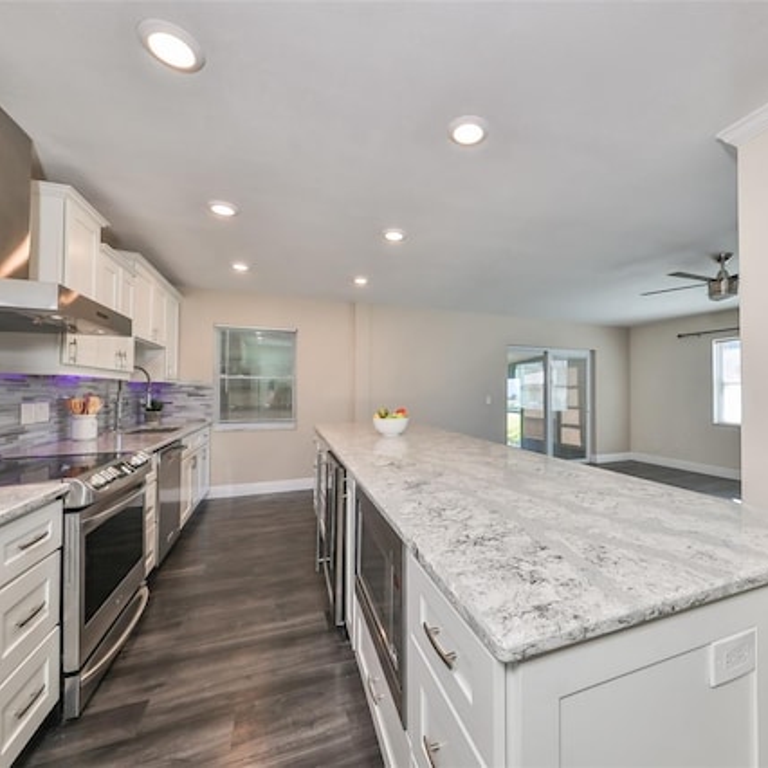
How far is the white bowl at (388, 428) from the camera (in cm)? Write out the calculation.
Opposite edges: (372, 422), (408, 423)
Actual size ≈ 25.0 cm
Size in the image = √((408 - 372)² + (423 - 422)²) = 36 px
Focal length ≈ 410 px
Depth = focal length · actual size / size in the image = 410 · 25.0 / 36 = 284.7 cm
